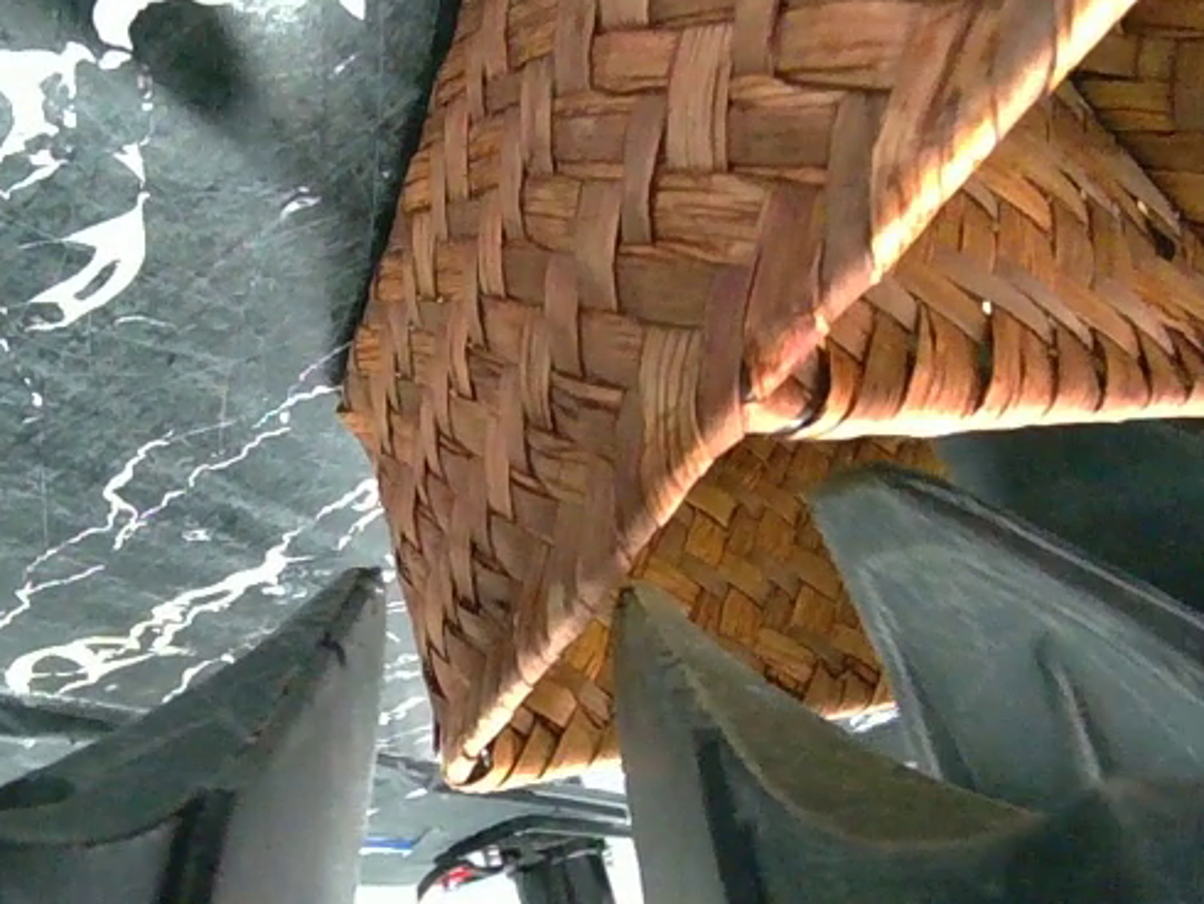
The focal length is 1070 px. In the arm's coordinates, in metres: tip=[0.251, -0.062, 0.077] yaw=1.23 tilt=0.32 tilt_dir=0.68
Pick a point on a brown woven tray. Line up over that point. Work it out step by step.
Brown woven tray: at (777, 219)
Where the gripper would land: (492, 596)
Gap right in the image ≈ 0.022 m
Gap up in the image ≈ 0.075 m
Image right, in the arm's axes = (cos(yaw), sin(yaw)) = (cos(1.23), sin(1.23)) = (0.334, 0.942)
Image up, in the arm's axes = (-sin(yaw), cos(yaw)) = (-0.942, 0.334)
Move = gap right · image right + gap up · image up = 0.022 · (0.334, 0.942) + 0.075 · (-0.942, 0.334) = (-0.063, 0.046) m
Goal = tip + move = (0.251, -0.062) + (-0.063, 0.046) = (0.188, -0.016) m
Distance to move = √((-0.063)² + 0.046²) = 0.078 m
Already lined up (within 0.02 m)? 0.078 ≥ 0.02, so no
